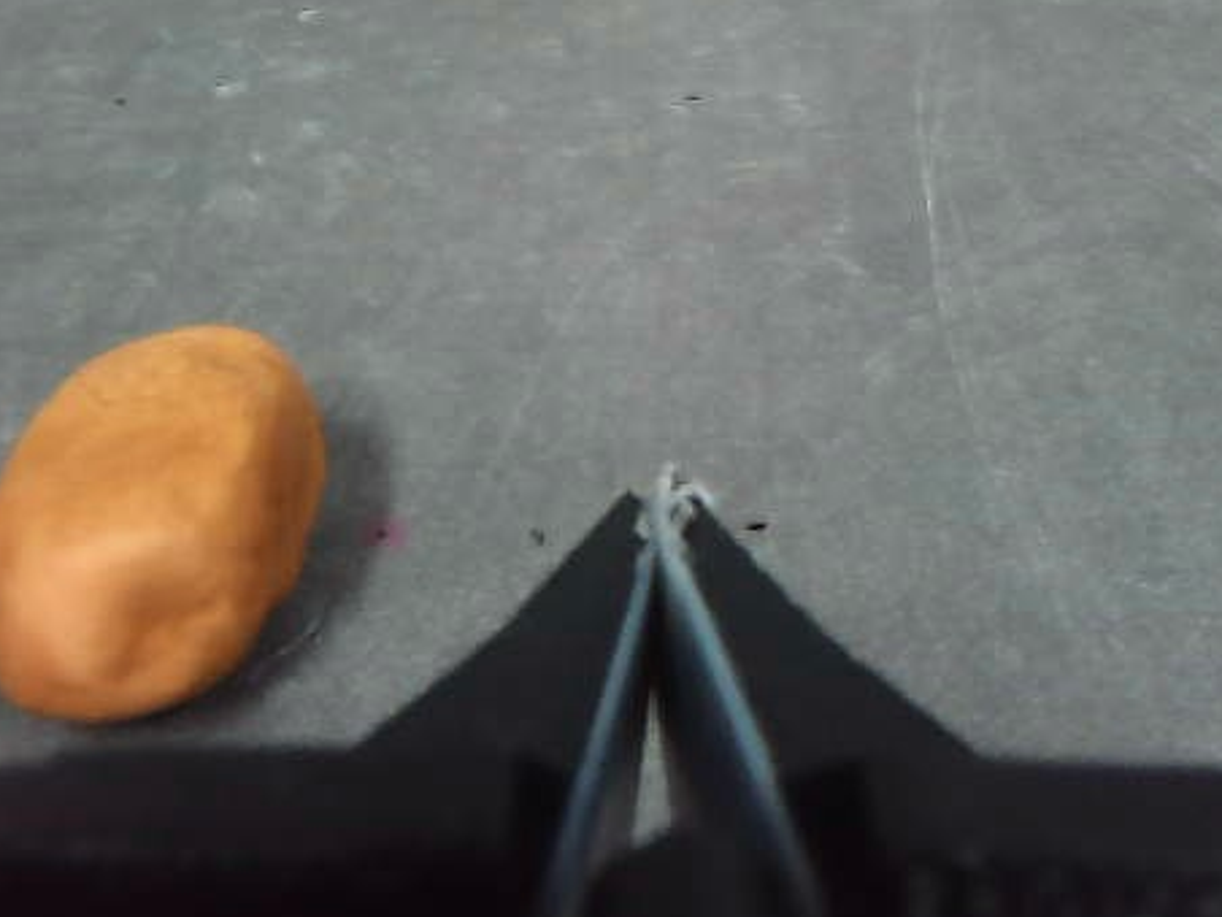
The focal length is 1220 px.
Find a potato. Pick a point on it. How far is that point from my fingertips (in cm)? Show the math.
Where the fingertips would meet: at (669, 518), depth ≈ 13.4 cm
Potato: at (150, 518), depth ≈ 22.7 cm
Ahead = object depth − fingertip depth = 22.7 − 13.4 = 9.3 cm
Right of the fingertips ≈ -9.6 cm
Down from the fingertips ≈ 1.8 cm
Straight-line distance = √(ahead² + right² + down²) = √(9.3² + (-9.6)² + 1.8²) = 13.5 cm
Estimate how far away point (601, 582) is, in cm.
10.4
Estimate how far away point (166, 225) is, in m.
0.406
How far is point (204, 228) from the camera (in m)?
0.406
